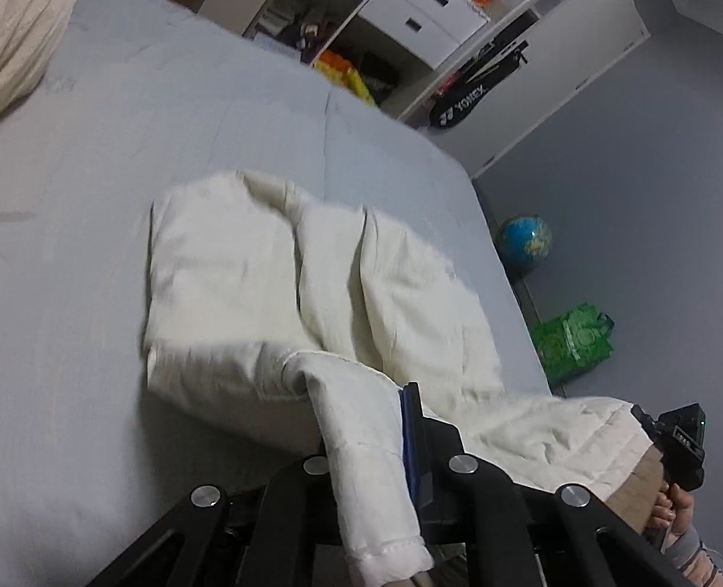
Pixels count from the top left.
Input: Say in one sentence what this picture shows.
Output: The picture shows a pale garment on a light blue bed-like surface being handled with two black grippers in a room.
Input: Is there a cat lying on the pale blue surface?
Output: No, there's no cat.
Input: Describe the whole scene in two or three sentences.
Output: A cream garment is spread over a pale blue surface that looks like a bed, and a black gripper in the foreground is holding part of it. At the right, a hand holds a second black device at another part of the garment. White shelving, a globe and a green bag can be seen near the grey wall.
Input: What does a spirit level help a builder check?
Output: It helps check whether a surface is perfectly horizontal or vertical.
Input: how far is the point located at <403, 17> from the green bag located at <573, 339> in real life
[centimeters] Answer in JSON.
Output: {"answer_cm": 166.0}
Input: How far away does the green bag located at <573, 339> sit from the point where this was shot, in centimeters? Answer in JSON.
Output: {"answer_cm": 144.1}
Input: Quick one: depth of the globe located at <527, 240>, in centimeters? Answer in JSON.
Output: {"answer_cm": 165.2}
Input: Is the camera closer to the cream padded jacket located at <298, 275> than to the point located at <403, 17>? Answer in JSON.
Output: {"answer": true}
